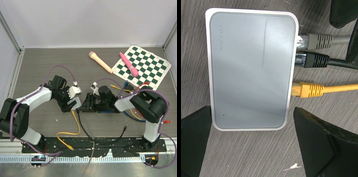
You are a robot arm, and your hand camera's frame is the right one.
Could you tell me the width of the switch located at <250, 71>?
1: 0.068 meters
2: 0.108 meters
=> 1
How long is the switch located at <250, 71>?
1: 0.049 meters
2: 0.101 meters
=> 2
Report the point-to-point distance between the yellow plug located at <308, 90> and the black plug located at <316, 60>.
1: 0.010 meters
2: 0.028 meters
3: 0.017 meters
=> 2
